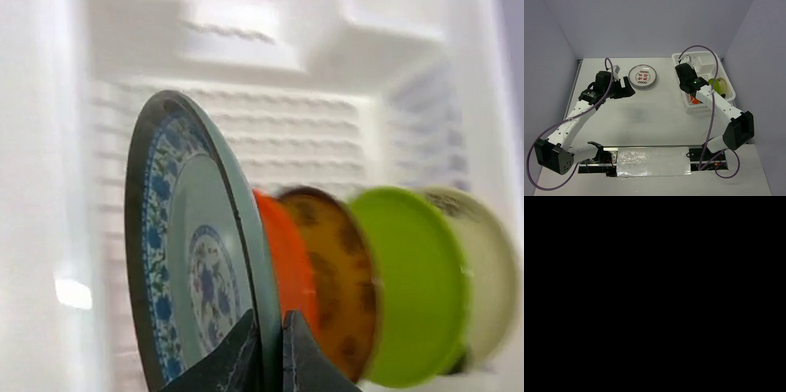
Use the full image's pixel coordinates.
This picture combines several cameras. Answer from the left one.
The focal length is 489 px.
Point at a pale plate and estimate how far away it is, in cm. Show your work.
Location: (493, 277)
Endpoints: (455, 190), (501, 348)
Apparent span = √((501 - 455)² + (348 - 190)²) = 165 px
Actual span ≈ 12.0 cm
Depth = focal length × actual span / apparent span = 489 × 12.0 / 165 = 35.6 cm
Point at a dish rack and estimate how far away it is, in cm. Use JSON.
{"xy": [72, 213], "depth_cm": 35.9}
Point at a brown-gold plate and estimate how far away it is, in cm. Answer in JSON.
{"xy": [338, 282], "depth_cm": 31.8}
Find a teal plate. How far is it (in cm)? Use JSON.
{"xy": [197, 264], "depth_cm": 19.8}
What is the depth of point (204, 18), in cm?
39.2
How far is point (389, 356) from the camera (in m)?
0.359
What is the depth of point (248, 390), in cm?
8.5
